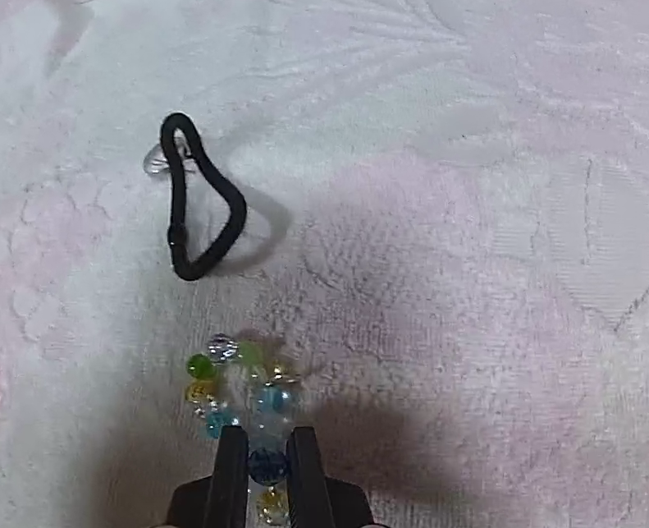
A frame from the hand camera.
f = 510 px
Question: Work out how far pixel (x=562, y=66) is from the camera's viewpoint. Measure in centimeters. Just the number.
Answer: 18.4

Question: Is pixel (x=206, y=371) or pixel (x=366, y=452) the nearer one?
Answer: pixel (x=366, y=452)

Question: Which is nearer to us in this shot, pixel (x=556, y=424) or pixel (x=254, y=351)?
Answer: pixel (x=556, y=424)

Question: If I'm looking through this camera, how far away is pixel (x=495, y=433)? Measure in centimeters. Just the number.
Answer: 12.1

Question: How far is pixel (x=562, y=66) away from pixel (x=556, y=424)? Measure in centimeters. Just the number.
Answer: 14.6

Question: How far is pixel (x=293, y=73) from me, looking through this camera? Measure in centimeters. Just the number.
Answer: 21.6

